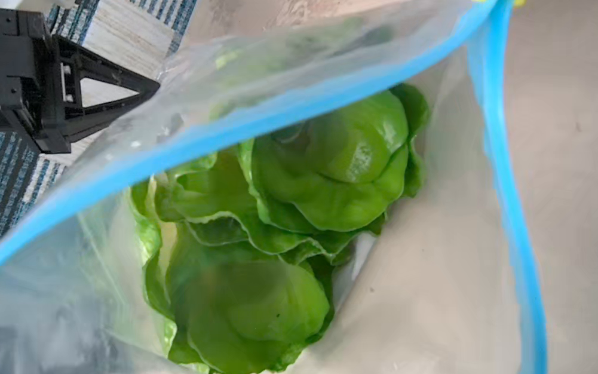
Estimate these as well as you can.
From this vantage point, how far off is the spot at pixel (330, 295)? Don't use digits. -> two hundred forty-seven millimetres
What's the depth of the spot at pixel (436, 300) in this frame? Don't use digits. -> two hundred two millimetres
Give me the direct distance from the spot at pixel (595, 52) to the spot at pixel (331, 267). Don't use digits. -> one hundred seventy-two millimetres
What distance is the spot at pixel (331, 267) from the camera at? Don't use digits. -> two hundred fifty-four millimetres
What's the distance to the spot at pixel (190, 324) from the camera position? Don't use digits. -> two hundred seven millimetres
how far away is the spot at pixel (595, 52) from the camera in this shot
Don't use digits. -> one hundred eighty-four millimetres
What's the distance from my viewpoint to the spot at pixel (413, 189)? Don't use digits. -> two hundred twenty-five millimetres
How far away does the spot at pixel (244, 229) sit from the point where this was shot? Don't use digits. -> two hundred one millimetres
